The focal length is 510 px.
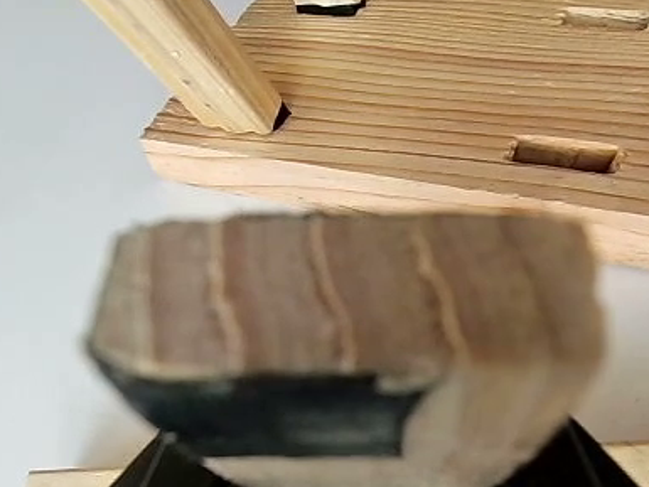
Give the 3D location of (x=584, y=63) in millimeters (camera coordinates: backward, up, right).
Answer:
(-209, 71, 104)

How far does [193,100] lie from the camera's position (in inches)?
8.87

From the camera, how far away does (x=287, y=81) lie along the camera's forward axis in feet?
0.787

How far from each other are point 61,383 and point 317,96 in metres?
0.154

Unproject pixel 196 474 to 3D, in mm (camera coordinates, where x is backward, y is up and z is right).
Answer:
(-63, -29, -16)

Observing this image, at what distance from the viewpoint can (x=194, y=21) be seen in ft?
0.628

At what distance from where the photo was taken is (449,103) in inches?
8.26

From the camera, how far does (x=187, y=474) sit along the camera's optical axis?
6.3cm

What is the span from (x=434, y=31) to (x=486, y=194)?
10.1cm

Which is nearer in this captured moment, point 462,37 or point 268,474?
point 268,474

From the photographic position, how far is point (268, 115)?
224 millimetres

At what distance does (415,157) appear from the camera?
0.195 meters

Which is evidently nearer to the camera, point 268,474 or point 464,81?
point 268,474

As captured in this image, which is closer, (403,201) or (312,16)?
(403,201)

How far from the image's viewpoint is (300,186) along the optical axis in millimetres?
218

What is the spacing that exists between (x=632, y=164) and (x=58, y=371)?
8.71 inches

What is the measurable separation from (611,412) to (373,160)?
0.119 meters
